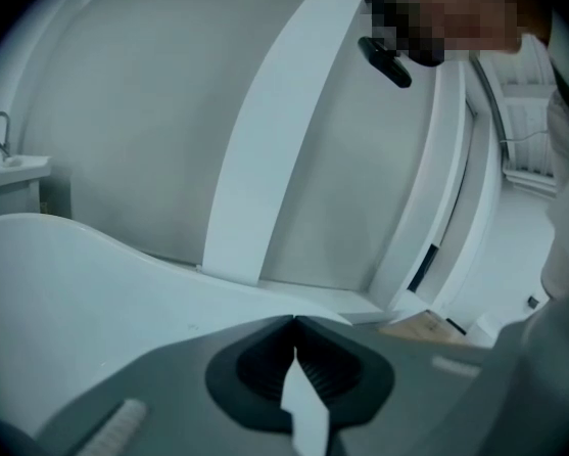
Query: From where the camera stands, is the surface at (x=411, y=308) or the surface at (x=255, y=253) closer? Tell me briefly.
Result: The surface at (x=255, y=253).
Query: Depth of the surface at (x=356, y=279) from the viewer? Tell me briefly.
Result: It's about 92.9 cm away.
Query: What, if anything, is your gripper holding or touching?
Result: Unclear; possibly a pointed white object
Query: At what distance from the camera does the surface at (x=177, y=292) appear? Tell me briefly.
Result: Looks like 43.5 cm.
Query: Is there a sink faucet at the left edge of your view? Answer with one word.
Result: Yes
Query: What's the camera depth reading for the white pillar seen at (x=268, y=131)? Tell me briefly.
Result: 41.4 cm.
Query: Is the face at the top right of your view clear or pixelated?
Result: The face is pixelated.
